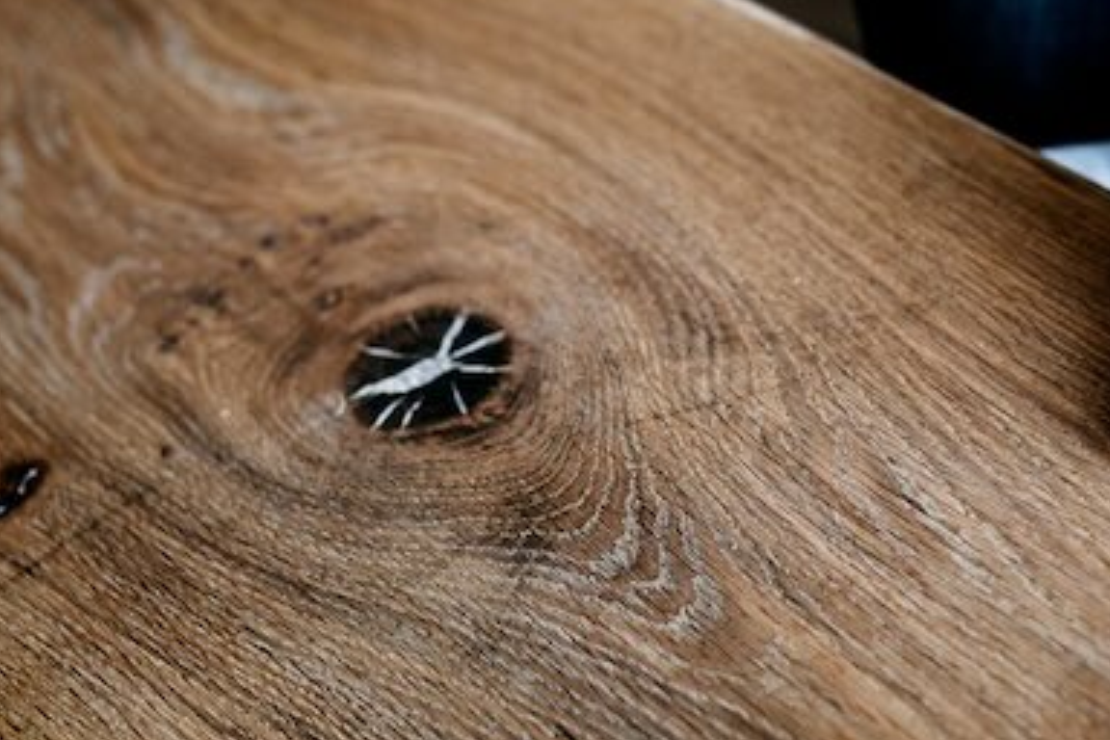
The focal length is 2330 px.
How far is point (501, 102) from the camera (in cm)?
79.8
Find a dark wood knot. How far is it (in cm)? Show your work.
Position in the image: (426, 371)
Edges: (345, 403), (507, 339)
Apparent size = √((507 − 345)² + (403 − 339)²) = 174 px
True size ≈ 5.4 cm
Depth = focal length × true size / apparent size = 2330 × 5.4 / 174 = 72.3 cm
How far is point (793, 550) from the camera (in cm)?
65.2
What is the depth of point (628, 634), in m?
0.64
